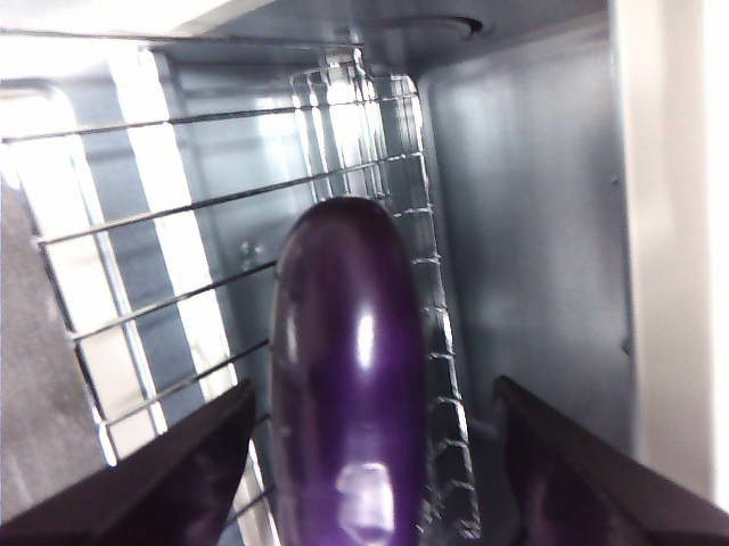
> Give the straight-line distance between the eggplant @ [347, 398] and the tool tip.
Around 0.5 inches
